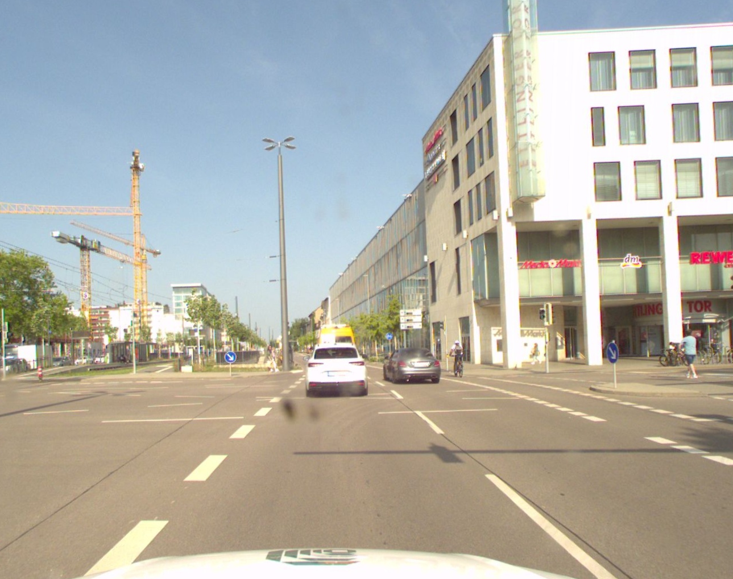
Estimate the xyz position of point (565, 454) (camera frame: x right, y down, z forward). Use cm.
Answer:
(260, 219, 751)

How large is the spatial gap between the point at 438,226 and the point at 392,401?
37.6 m

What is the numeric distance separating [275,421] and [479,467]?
5.24 metres

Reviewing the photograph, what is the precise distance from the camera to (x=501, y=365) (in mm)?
38392

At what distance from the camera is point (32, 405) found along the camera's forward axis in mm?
14354

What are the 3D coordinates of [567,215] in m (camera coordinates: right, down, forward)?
(12.38, -4.45, 37.11)

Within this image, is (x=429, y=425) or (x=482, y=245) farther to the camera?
(x=482, y=245)

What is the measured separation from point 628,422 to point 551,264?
27.4 m

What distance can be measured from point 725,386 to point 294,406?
12.2 m

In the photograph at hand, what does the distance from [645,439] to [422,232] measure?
48.1 metres

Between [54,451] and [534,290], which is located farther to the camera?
[534,290]

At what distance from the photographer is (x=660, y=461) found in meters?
7.15

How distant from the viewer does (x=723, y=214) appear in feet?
127

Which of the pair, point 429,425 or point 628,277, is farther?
point 628,277

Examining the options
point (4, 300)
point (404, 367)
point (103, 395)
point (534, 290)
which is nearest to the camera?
point (103, 395)

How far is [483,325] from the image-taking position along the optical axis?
137 ft

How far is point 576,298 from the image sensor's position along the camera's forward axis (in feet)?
133

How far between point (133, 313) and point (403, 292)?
36.3m

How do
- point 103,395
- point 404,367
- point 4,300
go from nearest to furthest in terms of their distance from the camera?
point 103,395
point 404,367
point 4,300

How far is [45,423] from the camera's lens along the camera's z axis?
10.6 metres

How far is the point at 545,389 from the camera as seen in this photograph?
17.1 m

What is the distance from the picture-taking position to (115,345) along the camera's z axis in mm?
64584

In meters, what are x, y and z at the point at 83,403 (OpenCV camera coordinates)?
(-8.24, 3.25, 14.96)
